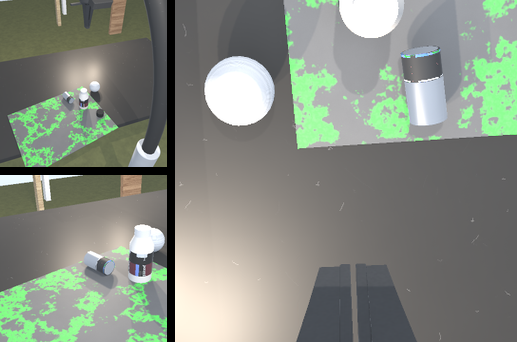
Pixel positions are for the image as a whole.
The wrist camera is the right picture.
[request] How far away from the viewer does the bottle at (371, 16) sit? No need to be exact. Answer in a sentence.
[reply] Along the camera's viewing axis, the bottle at (371, 16) is 0.36 m out.
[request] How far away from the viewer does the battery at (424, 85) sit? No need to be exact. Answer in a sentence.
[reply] Along the camera's viewing axis, the battery at (424, 85) is 0.46 m out.
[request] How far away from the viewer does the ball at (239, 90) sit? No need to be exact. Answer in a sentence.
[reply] Along the camera's viewing axis, the ball at (239, 90) is 0.43 m out.
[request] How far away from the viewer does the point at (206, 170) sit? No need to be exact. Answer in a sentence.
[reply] Along the camera's viewing axis, the point at (206, 170) is 0.52 m out.
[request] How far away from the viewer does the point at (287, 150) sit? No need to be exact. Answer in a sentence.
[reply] Along the camera's viewing axis, the point at (287, 150) is 0.51 m out.
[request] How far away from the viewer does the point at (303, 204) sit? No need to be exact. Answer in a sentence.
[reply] Along the camera's viewing axis, the point at (303, 204) is 0.53 m out.
